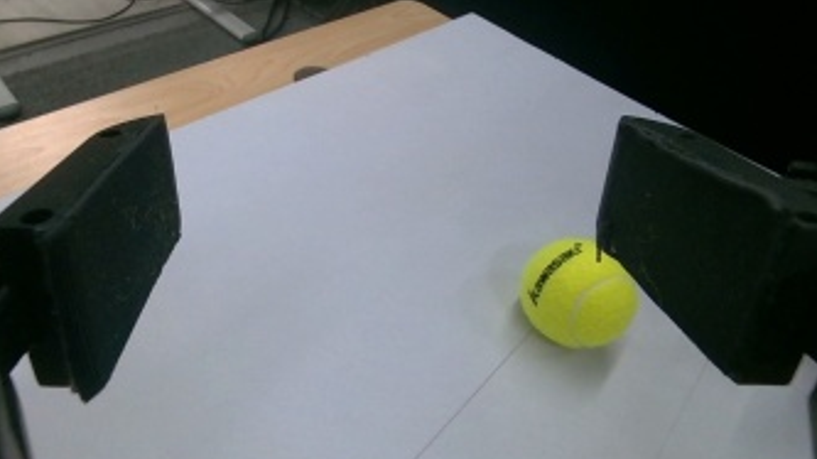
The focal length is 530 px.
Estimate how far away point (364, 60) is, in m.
0.56
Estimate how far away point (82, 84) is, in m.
1.56
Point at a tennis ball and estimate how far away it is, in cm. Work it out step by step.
Pixel: (577, 295)
Edges: (536, 254), (617, 335)
Span in the image = sqrt((617 - 536)^2 + (335 - 254)^2) = 115 px
Actual span: about 6.3 cm
Distance from the camera = focal length * actual span / span in the image = 530 * 6.3 / 115 = 29.0 cm
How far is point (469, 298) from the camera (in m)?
0.35
